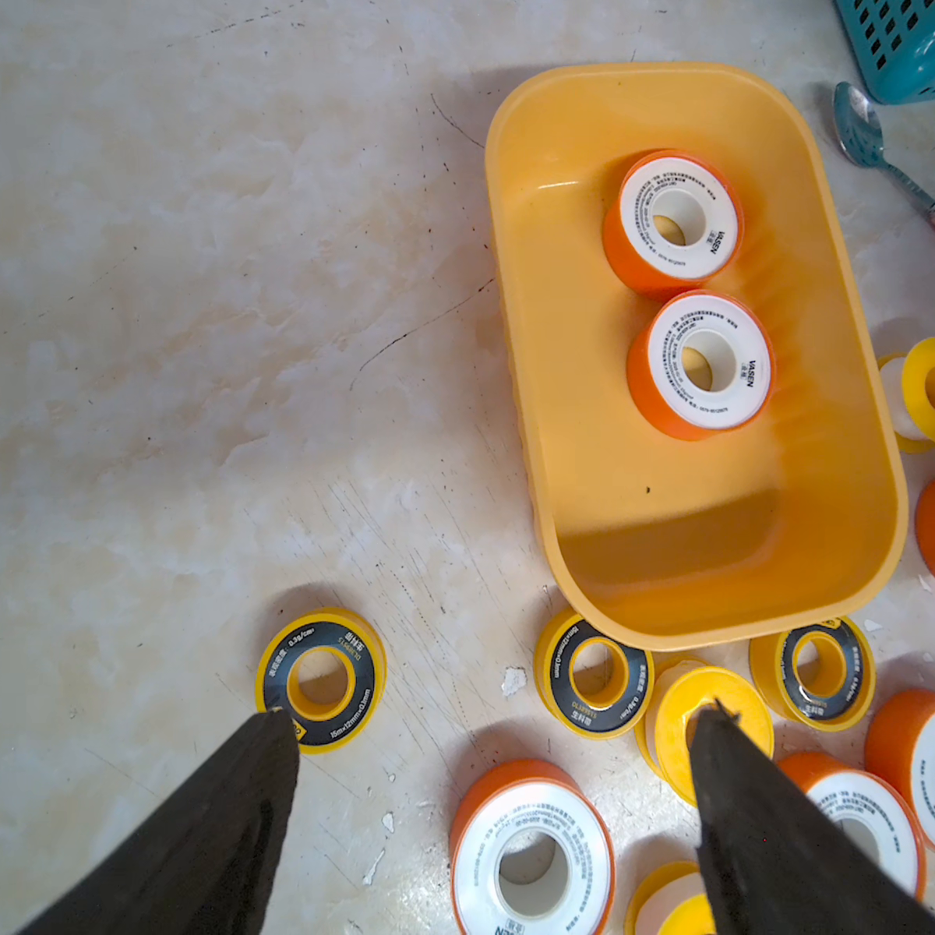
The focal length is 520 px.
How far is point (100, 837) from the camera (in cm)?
22.0
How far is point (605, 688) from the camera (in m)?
0.251
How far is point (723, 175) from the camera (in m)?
0.287
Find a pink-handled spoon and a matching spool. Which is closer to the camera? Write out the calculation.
Pink-handled spoon: at (857, 121), depth ≈ 32.0 cm
Matching spool: at (332, 634), depth ≈ 22.8 cm
Depths: 22.8 < 32.0
Answer: matching spool
